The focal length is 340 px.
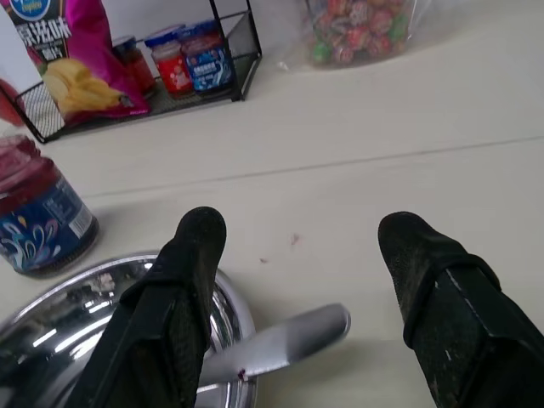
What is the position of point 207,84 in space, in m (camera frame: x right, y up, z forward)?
(-0.076, 0.148, 0.418)

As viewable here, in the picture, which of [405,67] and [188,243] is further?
[405,67]

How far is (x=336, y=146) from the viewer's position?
0.272 meters

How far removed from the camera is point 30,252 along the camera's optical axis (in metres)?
0.212

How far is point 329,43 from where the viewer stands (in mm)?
398

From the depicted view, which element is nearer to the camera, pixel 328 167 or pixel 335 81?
pixel 328 167

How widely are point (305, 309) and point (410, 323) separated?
0.077 metres

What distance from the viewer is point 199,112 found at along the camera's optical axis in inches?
16.39

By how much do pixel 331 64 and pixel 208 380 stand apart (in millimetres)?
390

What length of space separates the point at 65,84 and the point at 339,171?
0.386 meters

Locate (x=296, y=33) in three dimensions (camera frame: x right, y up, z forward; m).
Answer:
(0.035, 0.214, 0.421)

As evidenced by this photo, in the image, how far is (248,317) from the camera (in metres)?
0.132

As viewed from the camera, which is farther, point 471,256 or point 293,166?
point 293,166

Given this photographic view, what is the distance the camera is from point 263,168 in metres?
0.274

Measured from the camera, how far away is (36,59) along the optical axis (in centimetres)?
42.0

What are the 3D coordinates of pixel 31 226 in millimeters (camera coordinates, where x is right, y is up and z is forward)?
(-148, -15, 206)

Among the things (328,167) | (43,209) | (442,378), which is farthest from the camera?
(328,167)

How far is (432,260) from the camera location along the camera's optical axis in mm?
71

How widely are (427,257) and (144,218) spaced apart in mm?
226

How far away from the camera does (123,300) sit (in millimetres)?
68

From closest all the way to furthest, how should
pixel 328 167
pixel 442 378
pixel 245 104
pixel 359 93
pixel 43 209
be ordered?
pixel 442 378 → pixel 43 209 → pixel 328 167 → pixel 359 93 → pixel 245 104

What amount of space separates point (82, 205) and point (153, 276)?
202 millimetres

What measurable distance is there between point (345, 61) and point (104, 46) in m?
0.301
